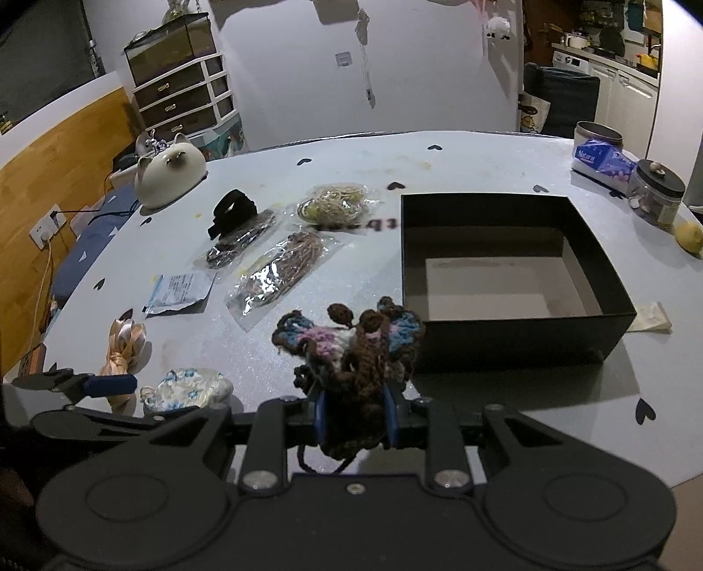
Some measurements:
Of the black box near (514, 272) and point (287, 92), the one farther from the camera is point (287, 92).
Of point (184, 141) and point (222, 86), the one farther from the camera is point (222, 86).
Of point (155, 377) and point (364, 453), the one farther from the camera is point (155, 377).
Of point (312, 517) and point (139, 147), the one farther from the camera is point (139, 147).
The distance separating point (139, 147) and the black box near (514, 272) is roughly 149.0 centimeters.
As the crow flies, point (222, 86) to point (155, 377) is 117.9 centimeters.
